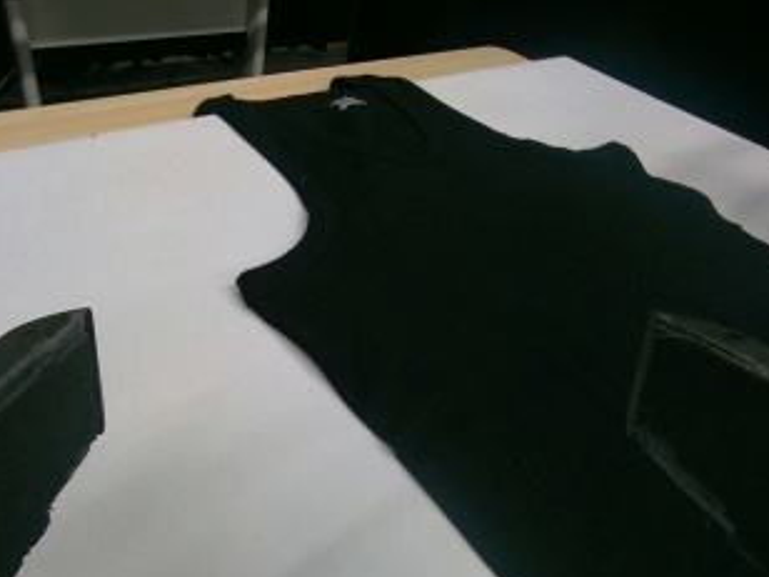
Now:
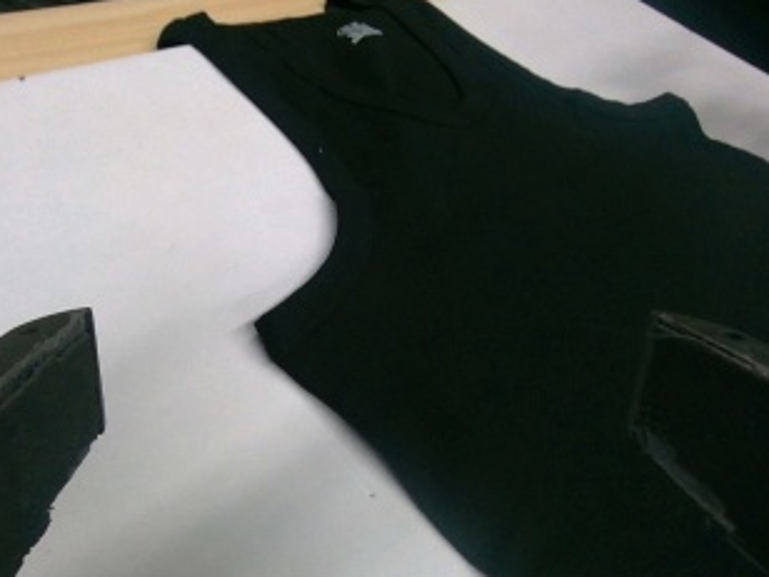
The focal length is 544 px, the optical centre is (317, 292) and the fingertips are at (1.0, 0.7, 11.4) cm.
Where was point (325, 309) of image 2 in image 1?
[290, 274]
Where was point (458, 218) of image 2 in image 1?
[406, 224]
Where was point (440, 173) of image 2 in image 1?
[397, 194]
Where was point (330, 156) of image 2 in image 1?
[310, 182]
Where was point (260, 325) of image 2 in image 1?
[240, 281]
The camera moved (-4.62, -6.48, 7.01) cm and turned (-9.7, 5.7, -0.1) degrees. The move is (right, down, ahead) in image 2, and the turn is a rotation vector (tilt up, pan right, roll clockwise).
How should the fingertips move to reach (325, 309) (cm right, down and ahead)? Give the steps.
Same point in image 1: (290, 274)
Lens distortion: small
With the camera's turn undone = (290, 274) rotated by (9.7, -5.7, 0.1) degrees = (234, 180)
Parallax in y = 180 - 309 = -129 px
Pixels from centre = 180 - 292 = -112 px
Depth = (focal length · move down - pixels from centre · move ahead) / parallax = (544 · (-6.48) - (-112) · 7.01) / (-129) = (-3525.12 - (-785.12)) / (-129) = -2740 / (-129) = 21.2 cm
Right of the camera = (x - centre x) · depth / focal length = (325 - 317) · 21.2 / 544 = 0.3 cm
Down from the camera = (y - centre y) · depth / focal length = (309 - 292) · 21.2 / 544 = 0.7 cm
From the fingertips = (right, down, depth) - fingertips = (0.3, 0.7, 21.2) - (1.0, 0.7, 11.4) = (-0.7, 0.0, 9.8) cm
Would the fingertips close on that exact spot? no
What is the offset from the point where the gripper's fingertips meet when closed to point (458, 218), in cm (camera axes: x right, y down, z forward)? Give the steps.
Same point in image 1: (406, 224)
Lens distortion: small
With the camera's turn undone = (406, 224) rotated by (9.7, -5.7, 0.1) degrees = (353, 129)
Parallax in x = 353 - 458 = -105 px
Pixels from centre = 353 - 317 = 36 px
Depth = (focal length · move right - pixels from centre · move ahead) / parallax = (544 · (-4.62) - 36 · 7.01) / (-105) = (-2513.28 - 252.36) / (-105) = -2765.64 / (-105) = 26.3 cm
Right of the camera = (x - centre x) · depth / focal length = (458 - 317) · 26.3 / 544 = 6.8 cm
Down from the camera = (y - centre y) · depth / focal length = (218 - 292) · 26.3 / 544 = -3.6 cm
From the fingertips = (right, down, depth) - fingertips = (6.8, -3.6, 26.3) - (1.0, 0.7, 11.4) = (5.8, -4.3, 14.9) cm
Would the fingertips close on that exact spot? no
